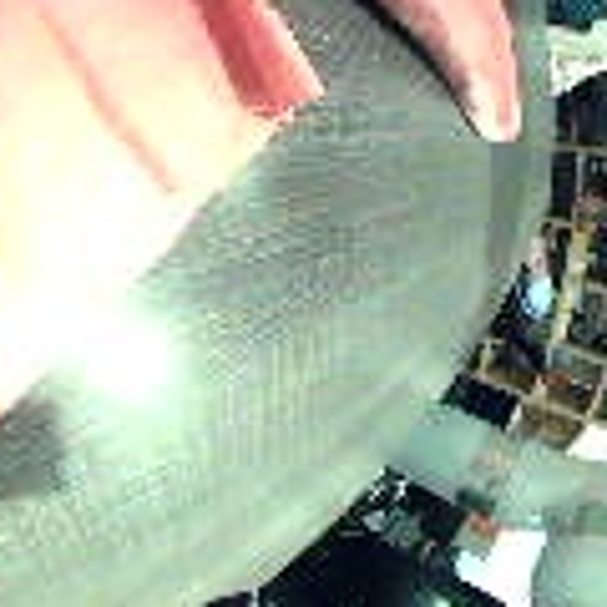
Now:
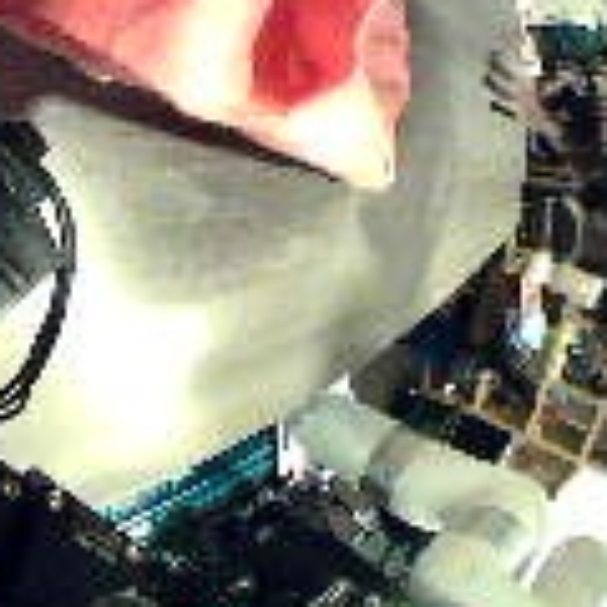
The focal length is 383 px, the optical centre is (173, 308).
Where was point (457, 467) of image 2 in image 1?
[553, 467]
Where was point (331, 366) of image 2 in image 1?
[445, 376]
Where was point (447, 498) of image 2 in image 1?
[553, 499]
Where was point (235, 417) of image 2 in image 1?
[370, 470]
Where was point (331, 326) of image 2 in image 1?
[449, 334]
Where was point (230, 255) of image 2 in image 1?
[399, 269]
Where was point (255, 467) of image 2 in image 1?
hidden
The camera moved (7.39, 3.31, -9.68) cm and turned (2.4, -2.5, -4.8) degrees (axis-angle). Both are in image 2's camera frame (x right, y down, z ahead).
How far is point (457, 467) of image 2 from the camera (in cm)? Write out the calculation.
Same point in image 1: (553, 467)
Lens distortion: too large to triangulate
Depth ≈ 31.5 cm
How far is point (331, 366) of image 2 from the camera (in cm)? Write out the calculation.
Same point in image 1: (445, 376)
Lens distortion: too large to triangulate
Depth ≈ 34.7 cm
